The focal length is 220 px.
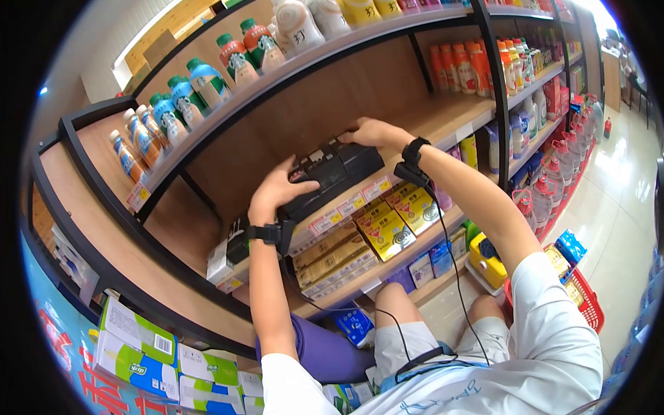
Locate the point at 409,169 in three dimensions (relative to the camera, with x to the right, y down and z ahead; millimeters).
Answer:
(147, -73, 389)

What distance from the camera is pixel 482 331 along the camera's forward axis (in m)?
0.493

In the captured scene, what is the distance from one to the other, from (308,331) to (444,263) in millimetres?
643

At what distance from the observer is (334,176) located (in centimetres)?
49.1

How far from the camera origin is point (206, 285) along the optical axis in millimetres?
493

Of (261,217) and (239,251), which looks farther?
(239,251)

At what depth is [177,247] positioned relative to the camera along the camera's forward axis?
1.487ft

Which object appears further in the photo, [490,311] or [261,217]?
[490,311]

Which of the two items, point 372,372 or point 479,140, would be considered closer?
point 372,372

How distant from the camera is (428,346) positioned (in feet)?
1.790

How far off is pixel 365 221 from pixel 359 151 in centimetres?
35.6

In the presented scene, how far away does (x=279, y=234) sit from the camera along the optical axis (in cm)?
40.1

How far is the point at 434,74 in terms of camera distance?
0.692 metres

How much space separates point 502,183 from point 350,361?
0.864 m

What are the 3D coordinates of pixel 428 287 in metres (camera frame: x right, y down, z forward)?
(0.441, 0.374, 0.874)

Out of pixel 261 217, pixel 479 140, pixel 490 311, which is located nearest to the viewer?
pixel 261 217

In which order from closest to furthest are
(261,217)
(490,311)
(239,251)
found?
(261,217) < (239,251) < (490,311)

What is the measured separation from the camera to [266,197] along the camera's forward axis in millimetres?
381

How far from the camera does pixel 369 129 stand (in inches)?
16.11

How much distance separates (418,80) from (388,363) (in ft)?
3.412

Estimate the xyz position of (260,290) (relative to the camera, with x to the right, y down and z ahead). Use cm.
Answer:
(-12.8, 14.6, 34.9)

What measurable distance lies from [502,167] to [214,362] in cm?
111.8

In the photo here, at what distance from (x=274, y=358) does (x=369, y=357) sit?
2.072ft
